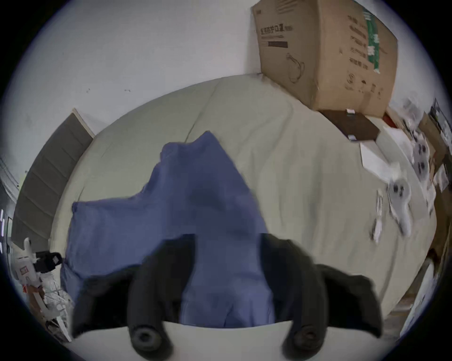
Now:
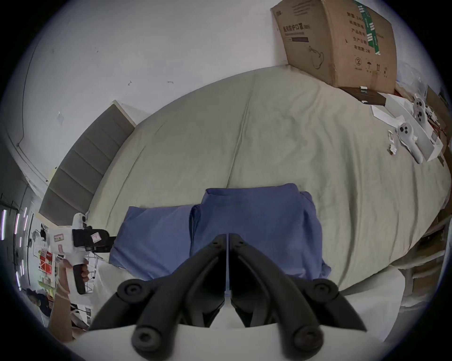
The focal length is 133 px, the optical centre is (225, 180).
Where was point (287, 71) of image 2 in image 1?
[257, 82]
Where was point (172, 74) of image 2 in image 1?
[130, 81]
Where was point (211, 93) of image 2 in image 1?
[162, 110]
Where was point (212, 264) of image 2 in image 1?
on the gripper
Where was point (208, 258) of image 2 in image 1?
on the gripper
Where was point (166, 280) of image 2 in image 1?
on the gripper
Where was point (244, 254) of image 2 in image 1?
on the gripper
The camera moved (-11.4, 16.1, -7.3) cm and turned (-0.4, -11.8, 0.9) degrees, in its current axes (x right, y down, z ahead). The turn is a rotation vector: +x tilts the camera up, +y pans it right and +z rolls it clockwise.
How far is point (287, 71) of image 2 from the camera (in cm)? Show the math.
Same point in image 1: (257, 82)
Lens distortion: too large to triangulate
Depth ≈ 56.2 cm
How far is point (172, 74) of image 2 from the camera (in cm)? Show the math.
Same point in image 1: (130, 81)
Lens distortion: too large to triangulate
Depth ≈ 77.5 cm
